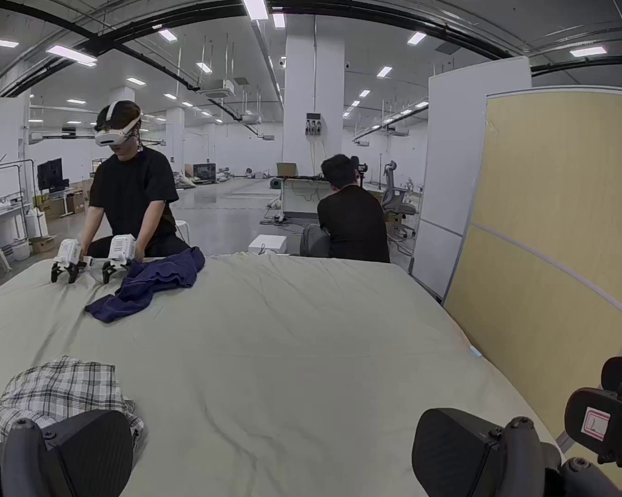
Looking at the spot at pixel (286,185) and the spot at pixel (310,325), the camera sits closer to the spot at pixel (310,325).
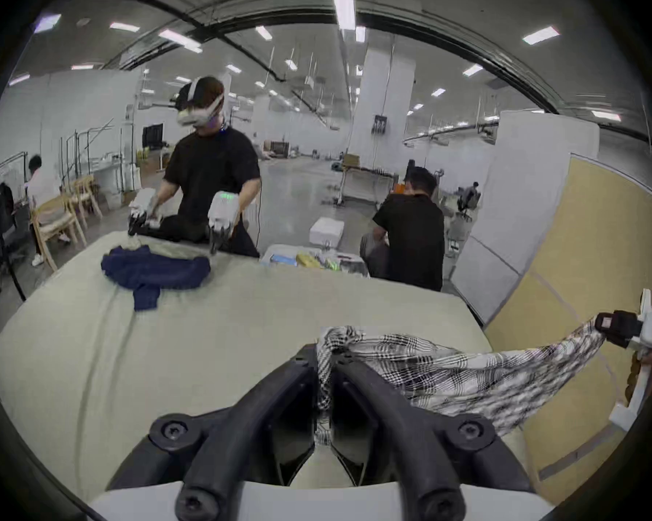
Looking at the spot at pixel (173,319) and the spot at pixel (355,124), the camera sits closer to the spot at pixel (173,319).
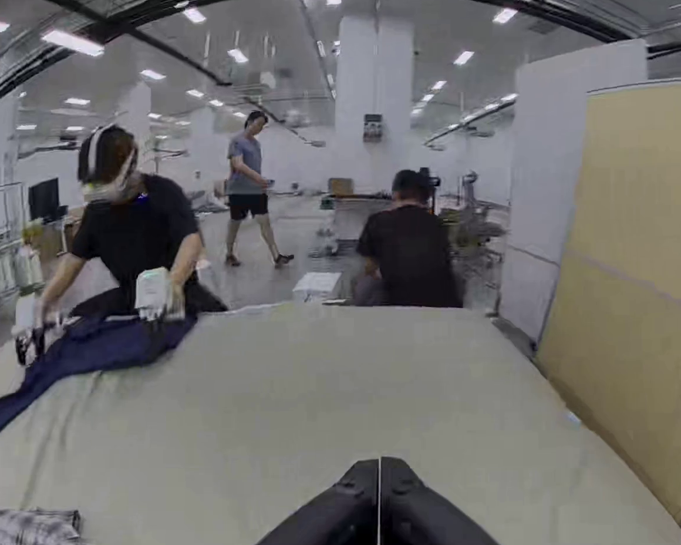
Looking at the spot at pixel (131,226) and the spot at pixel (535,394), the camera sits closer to the spot at pixel (535,394).
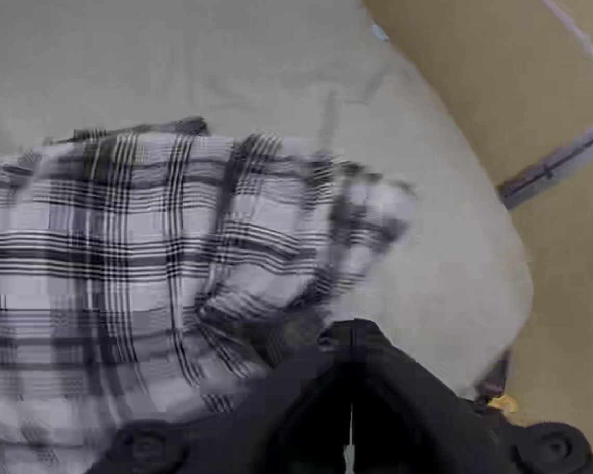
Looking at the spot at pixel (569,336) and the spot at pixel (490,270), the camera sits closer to the spot at pixel (490,270).
